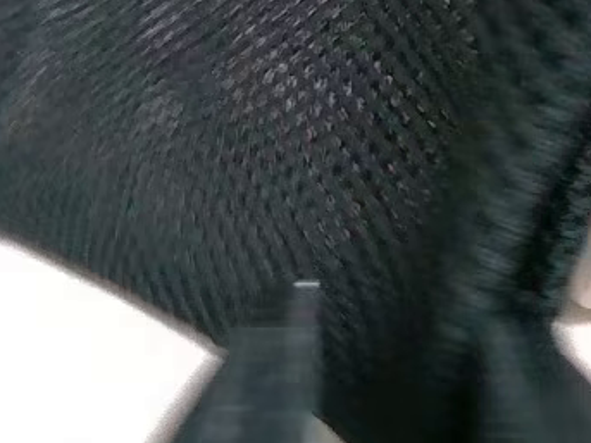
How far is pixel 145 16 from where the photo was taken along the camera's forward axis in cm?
13.6

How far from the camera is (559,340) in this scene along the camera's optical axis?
0.072 metres

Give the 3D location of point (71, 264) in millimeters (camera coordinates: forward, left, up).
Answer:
(134, 44, -8)

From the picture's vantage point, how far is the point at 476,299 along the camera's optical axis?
0.257ft

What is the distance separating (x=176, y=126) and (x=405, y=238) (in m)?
0.054

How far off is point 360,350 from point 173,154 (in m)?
0.054

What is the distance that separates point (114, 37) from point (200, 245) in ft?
0.165

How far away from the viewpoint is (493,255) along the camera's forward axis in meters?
0.079

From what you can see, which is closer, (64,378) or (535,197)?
(535,197)

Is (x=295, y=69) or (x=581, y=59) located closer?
(x=581, y=59)

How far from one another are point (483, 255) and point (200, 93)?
6.6 cm

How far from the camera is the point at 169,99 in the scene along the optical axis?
0.423 ft

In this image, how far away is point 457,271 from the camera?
8.2cm

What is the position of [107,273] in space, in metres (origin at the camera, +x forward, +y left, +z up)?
(0.129, 0.035, -0.010)

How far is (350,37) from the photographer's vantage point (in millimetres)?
108

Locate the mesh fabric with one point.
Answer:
(276, 90)

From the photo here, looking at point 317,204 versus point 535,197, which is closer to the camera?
point 535,197

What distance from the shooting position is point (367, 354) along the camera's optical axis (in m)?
0.094
